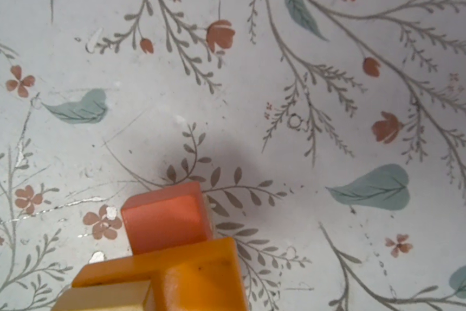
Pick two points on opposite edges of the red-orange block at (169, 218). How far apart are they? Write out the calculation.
Physical span ≈ 3.1 cm
Edges: (125, 229), (206, 209)
Apparent span = √((206 − 125)² + (229 − 209)²) = 83 px
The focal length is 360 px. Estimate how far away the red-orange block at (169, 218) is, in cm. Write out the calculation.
Distance = focal length × physical span ÷ apparent span = 360 × 3.1 ÷ 83 = 13.4 cm
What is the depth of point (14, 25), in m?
0.153
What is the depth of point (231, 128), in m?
0.156
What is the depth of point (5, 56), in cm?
15.6
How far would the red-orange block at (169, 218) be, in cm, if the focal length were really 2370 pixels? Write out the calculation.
Distance = focal length × physical span ÷ apparent span = 2370 × 3.1 ÷ 83 = 88.5 cm
